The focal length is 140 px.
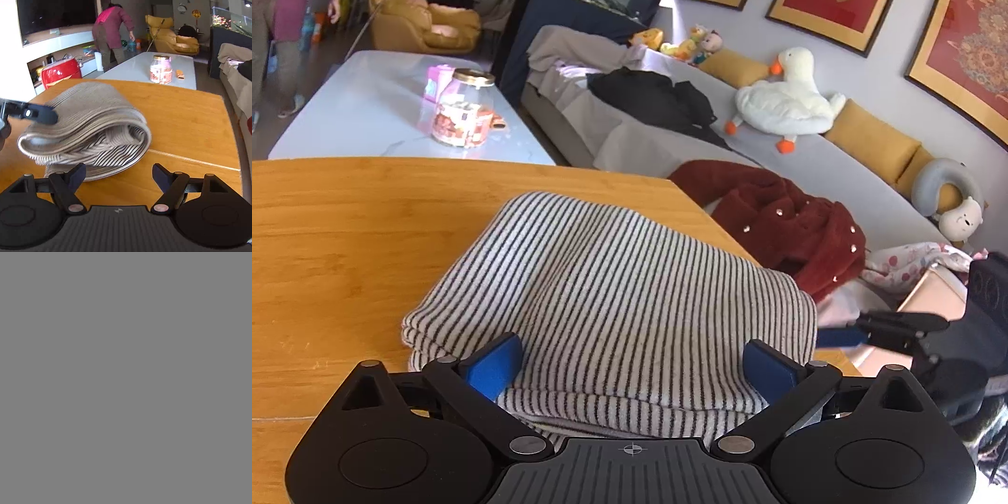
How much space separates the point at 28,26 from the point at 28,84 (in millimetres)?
784

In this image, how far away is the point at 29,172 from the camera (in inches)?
7.49

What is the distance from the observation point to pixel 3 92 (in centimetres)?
112.8

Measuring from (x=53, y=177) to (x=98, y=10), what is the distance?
3039mm

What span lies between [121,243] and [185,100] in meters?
0.36

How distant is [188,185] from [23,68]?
5.857ft

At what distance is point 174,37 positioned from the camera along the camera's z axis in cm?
206.0

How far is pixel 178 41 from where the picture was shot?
6.696 feet

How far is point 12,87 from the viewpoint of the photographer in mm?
1195

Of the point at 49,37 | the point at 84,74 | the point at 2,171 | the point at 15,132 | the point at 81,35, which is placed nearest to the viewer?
the point at 2,171

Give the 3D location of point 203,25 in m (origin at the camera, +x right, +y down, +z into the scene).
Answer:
(3.004, -3.886, 3.932)

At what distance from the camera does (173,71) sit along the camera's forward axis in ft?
2.95

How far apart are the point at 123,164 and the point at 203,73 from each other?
8.637 feet

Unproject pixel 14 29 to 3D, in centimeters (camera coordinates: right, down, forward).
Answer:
(-115.5, -105.3, 92.2)

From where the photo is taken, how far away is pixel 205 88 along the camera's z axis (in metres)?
1.66

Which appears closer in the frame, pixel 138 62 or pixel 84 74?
pixel 138 62

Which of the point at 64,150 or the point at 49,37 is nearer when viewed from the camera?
the point at 64,150

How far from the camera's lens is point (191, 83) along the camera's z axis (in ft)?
2.42

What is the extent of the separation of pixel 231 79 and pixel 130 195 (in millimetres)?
1557

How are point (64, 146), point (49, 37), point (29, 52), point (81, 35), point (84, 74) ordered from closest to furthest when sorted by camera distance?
point (64, 146) < point (29, 52) < point (49, 37) < point (81, 35) < point (84, 74)

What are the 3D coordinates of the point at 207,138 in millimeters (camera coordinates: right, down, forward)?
(148, 22, 230)

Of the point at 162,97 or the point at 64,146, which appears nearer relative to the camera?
the point at 64,146

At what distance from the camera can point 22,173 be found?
18.7cm
